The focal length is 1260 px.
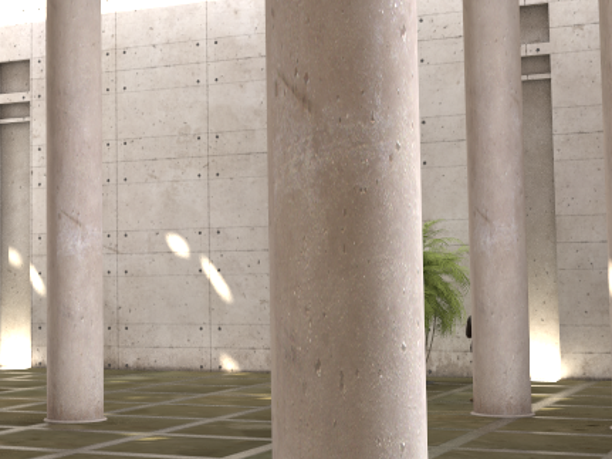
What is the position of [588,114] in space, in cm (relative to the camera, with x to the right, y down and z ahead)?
(542, -223, 2496)

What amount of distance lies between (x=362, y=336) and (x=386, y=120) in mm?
1085

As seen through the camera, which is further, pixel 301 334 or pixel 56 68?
pixel 56 68

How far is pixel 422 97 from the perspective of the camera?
2614cm

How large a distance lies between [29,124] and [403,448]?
24787mm

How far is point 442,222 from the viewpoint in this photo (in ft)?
85.0

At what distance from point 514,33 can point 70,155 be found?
6561 millimetres

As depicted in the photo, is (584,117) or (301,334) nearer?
(301,334)

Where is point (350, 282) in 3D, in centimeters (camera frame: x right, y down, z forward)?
(21, 26, 628)

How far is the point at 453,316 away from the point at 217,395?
6.26m

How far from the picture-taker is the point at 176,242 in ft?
92.0

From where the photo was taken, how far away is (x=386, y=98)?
639cm

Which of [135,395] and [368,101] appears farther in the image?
[135,395]

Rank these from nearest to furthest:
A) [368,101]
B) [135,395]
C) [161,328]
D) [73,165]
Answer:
[368,101] → [73,165] → [135,395] → [161,328]

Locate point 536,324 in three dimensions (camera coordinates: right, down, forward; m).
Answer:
(4.48, 1.86, 25.37)

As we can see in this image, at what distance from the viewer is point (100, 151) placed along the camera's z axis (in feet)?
57.9

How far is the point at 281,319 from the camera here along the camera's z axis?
254 inches

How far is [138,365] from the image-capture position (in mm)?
28271

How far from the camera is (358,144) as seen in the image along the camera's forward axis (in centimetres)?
632

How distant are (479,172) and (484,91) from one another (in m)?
1.15

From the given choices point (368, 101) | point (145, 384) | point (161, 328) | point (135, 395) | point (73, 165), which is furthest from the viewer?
point (161, 328)

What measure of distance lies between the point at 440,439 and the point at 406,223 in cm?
925

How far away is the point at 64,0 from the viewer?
57.2ft
